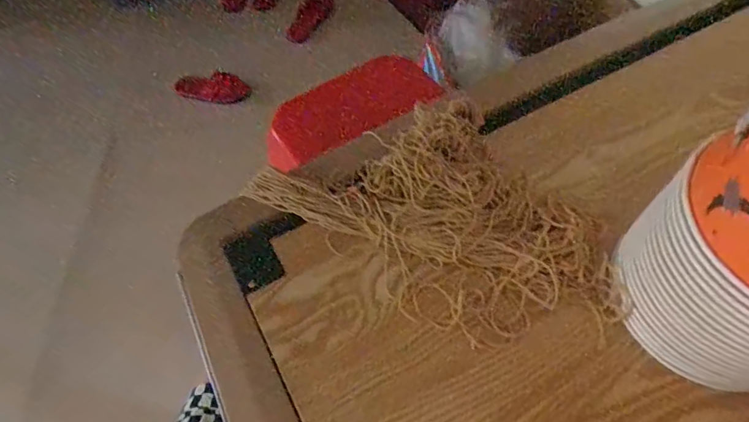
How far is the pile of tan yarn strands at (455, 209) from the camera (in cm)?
46.0
